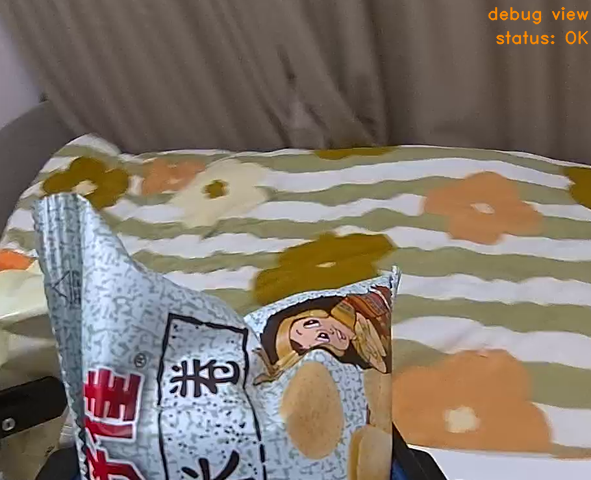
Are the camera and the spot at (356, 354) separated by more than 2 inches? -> Yes
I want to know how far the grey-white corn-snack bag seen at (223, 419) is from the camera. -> 3 inches
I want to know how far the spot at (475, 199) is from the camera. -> 33 inches
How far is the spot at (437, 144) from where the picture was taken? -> 44 inches
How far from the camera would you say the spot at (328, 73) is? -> 42 inches
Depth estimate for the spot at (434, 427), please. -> 19 inches
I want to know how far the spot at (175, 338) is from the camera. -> 3 inches
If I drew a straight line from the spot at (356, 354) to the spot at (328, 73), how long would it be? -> 43 inches
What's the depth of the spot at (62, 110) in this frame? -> 51 inches
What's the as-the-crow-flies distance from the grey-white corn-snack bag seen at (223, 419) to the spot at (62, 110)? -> 63 inches
